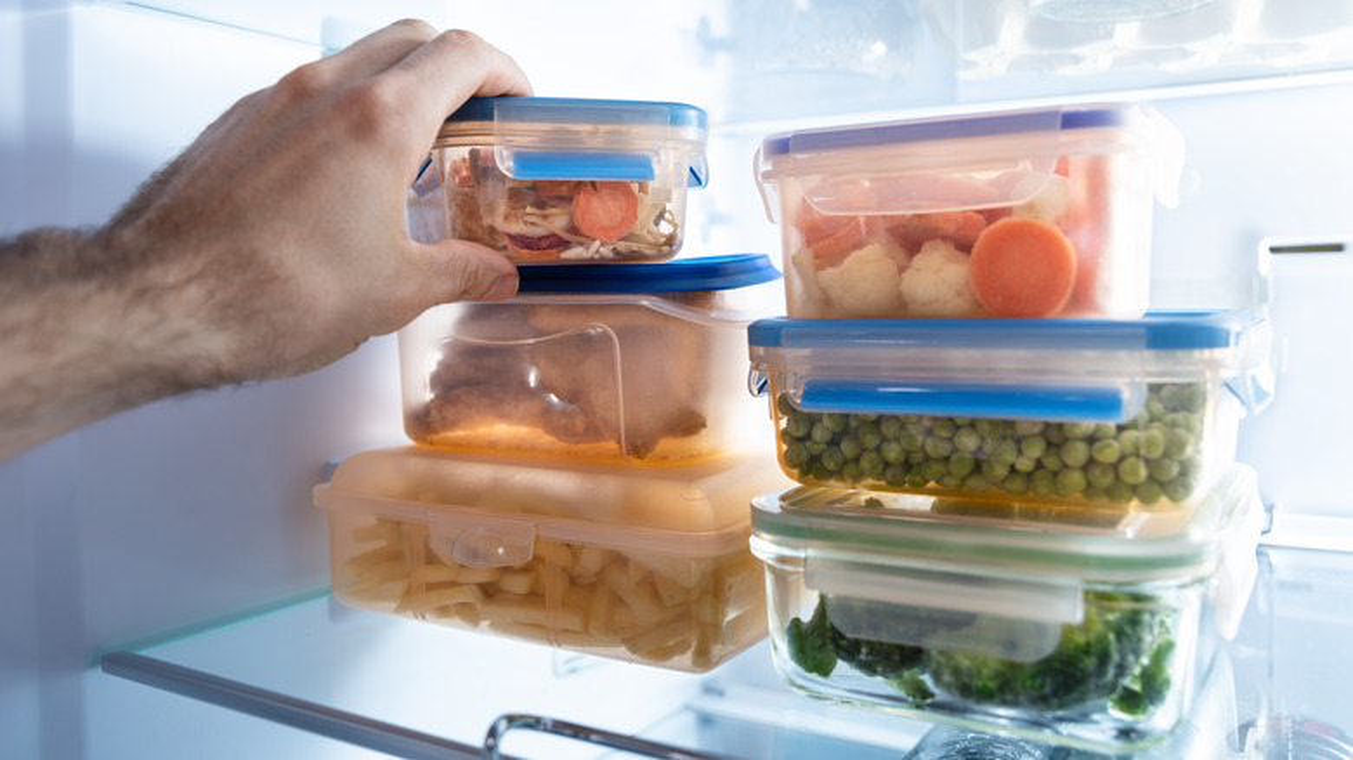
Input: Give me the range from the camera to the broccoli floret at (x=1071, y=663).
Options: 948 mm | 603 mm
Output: 603 mm
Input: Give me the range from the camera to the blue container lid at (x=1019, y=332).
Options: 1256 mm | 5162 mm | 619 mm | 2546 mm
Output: 619 mm
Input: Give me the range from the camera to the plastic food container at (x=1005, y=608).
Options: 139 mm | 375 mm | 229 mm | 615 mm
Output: 615 mm
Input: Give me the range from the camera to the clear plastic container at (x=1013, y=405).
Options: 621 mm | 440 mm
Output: 621 mm
